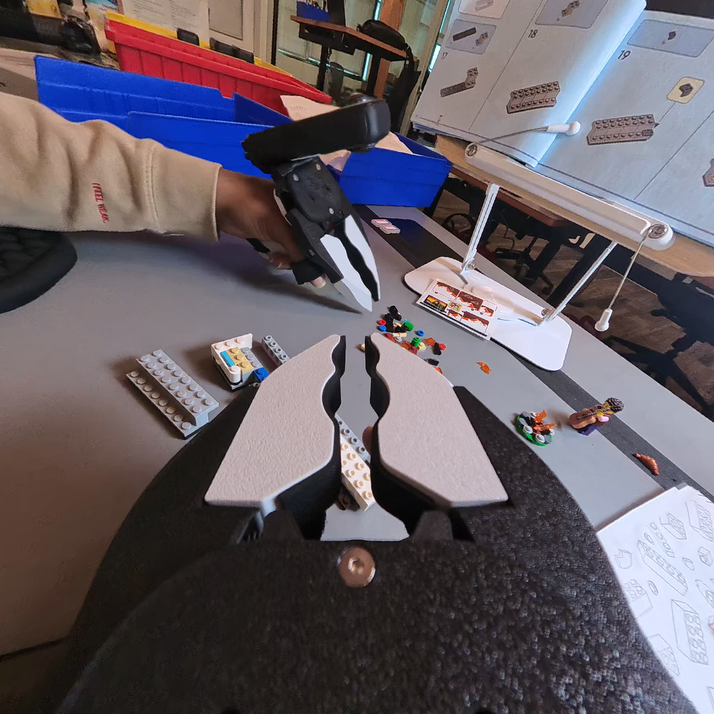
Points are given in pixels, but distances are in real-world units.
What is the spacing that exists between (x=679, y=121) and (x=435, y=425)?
35.1cm

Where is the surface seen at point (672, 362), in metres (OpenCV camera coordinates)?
(1.820, 0.031, 1.726)

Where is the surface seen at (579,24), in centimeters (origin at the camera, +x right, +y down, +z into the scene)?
(19.4, -28.9, 26.1)

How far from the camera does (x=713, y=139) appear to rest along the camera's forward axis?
0.230 meters

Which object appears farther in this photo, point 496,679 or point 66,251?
point 66,251

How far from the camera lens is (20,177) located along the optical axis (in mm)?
226

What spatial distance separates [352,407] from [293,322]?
10.8cm

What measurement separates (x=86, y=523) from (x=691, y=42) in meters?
0.517

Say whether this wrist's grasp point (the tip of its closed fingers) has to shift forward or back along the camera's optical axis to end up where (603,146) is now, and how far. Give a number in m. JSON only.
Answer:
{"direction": "forward", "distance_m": 0.123}

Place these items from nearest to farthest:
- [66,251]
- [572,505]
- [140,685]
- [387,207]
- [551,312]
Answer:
[140,685], [572,505], [66,251], [551,312], [387,207]

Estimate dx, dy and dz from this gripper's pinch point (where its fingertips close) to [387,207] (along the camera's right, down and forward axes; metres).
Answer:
(0.065, -0.310, 0.492)

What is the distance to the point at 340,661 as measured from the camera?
0.040m

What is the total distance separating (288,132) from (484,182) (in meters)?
1.810

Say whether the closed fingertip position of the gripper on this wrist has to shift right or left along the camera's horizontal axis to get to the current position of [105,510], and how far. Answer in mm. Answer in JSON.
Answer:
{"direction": "left", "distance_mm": 127}

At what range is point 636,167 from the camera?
0.841ft

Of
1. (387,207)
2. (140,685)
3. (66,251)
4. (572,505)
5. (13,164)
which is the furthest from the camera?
(387,207)

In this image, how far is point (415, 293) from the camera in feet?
1.320

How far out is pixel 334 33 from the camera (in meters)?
2.589

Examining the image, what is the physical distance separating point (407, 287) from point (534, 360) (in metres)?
0.179

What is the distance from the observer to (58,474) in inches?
6.19

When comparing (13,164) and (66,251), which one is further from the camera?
(66,251)

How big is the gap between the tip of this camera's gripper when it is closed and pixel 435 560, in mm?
104

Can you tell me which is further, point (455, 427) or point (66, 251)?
point (66, 251)

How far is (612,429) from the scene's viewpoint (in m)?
0.303

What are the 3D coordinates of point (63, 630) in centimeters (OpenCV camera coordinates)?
(-11.9, 11.0, 12.1)

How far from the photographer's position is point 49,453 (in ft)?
0.535

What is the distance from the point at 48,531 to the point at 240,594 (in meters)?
0.165
